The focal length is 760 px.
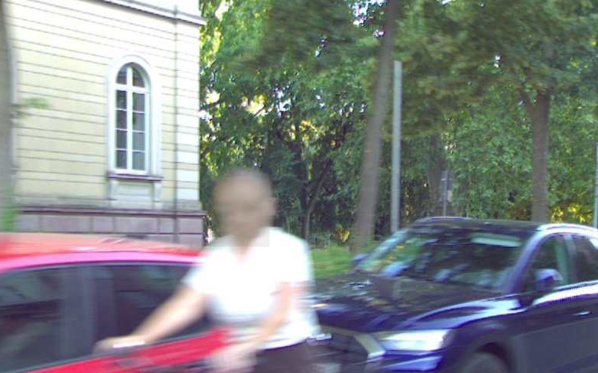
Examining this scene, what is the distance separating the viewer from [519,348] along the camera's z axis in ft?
19.7

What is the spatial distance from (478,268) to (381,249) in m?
1.09

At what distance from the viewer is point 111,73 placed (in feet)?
73.8

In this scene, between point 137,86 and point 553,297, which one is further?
point 137,86

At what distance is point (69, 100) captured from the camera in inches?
842

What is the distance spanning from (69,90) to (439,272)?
17.0m

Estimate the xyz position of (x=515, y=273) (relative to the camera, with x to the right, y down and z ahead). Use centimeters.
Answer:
(166, 66, 634)

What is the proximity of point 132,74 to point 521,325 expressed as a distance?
63.8ft

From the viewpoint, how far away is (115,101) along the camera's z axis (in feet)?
74.2

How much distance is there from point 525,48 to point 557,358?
1110 cm

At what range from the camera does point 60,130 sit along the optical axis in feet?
69.1

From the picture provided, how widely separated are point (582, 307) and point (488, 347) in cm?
97

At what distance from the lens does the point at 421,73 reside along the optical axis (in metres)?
18.4

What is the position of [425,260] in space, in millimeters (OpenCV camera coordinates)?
(1234, 726, 7980)

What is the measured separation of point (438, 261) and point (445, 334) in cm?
273

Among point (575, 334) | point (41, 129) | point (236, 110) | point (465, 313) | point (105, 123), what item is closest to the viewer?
point (465, 313)

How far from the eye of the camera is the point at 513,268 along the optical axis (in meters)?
6.48

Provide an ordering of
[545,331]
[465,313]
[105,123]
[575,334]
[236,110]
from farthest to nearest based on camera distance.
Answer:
[236,110]
[105,123]
[575,334]
[545,331]
[465,313]

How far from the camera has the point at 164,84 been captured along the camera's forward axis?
2420cm

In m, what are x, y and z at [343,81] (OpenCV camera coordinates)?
(1.83, -4.50, 35.30)

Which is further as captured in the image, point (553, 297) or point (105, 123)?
point (105, 123)

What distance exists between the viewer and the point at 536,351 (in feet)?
20.2

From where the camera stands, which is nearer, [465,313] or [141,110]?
[465,313]
